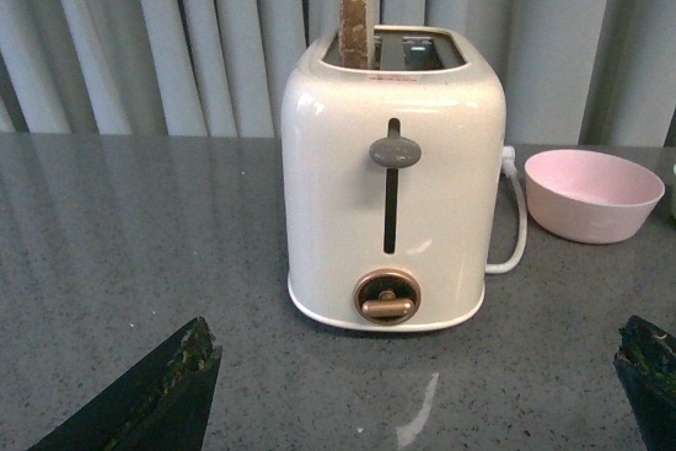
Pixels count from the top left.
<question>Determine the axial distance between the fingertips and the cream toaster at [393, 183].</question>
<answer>0.150 m</answer>
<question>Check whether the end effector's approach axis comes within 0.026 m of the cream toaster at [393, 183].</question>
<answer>No</answer>
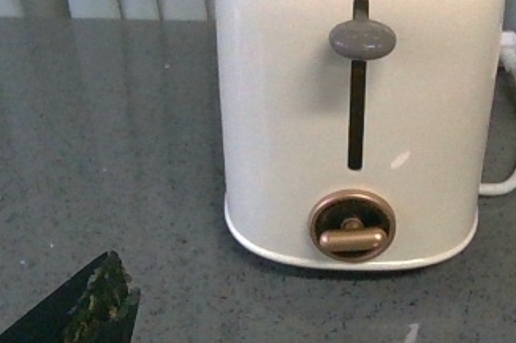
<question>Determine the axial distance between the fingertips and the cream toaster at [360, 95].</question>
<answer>0.150 m</answer>
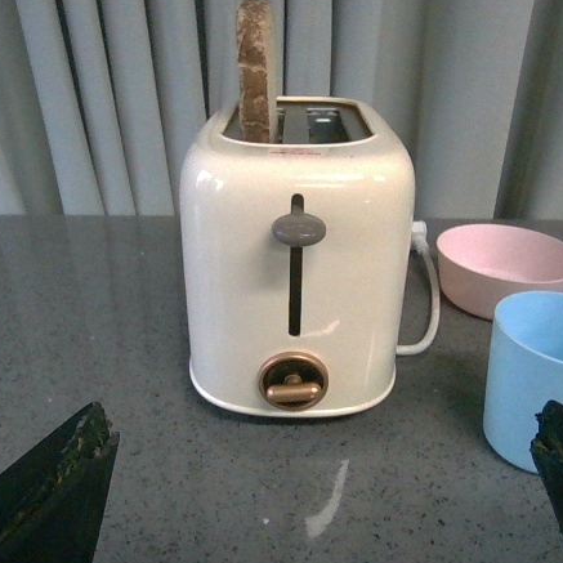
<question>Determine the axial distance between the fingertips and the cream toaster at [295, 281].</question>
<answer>0.151 m</answer>
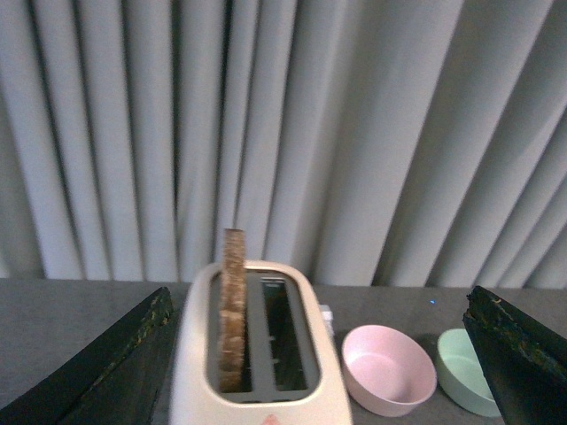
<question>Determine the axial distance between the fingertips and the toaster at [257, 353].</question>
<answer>0.117 m</answer>
